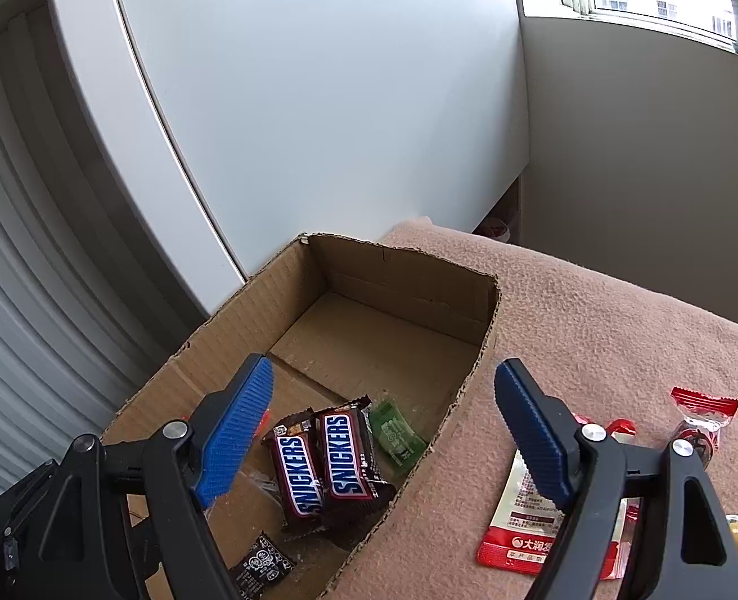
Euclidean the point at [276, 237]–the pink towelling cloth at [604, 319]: 264 mm.
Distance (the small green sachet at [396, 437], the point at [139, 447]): 152 mm.
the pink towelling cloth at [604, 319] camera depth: 217 mm.
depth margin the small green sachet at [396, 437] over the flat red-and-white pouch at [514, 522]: 47 mm.
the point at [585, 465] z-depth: 62 mm.
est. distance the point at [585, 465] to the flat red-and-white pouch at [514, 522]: 122 mm.
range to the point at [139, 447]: 69 mm.
